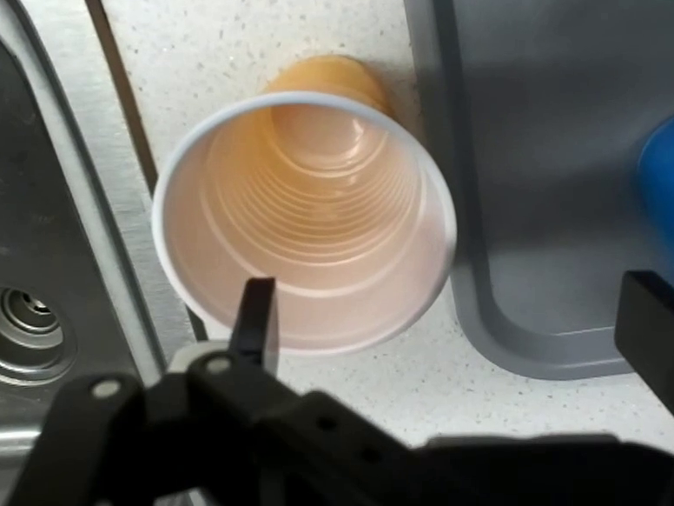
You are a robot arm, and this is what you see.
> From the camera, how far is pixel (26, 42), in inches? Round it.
Somewhere near 11in.
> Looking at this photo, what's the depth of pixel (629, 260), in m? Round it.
About 0.32m.
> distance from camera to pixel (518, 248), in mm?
It's 323mm away.
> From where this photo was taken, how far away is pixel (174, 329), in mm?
Depth: 362mm.
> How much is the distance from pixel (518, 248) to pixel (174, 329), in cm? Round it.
About 19cm apart.
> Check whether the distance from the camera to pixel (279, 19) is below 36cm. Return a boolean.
true
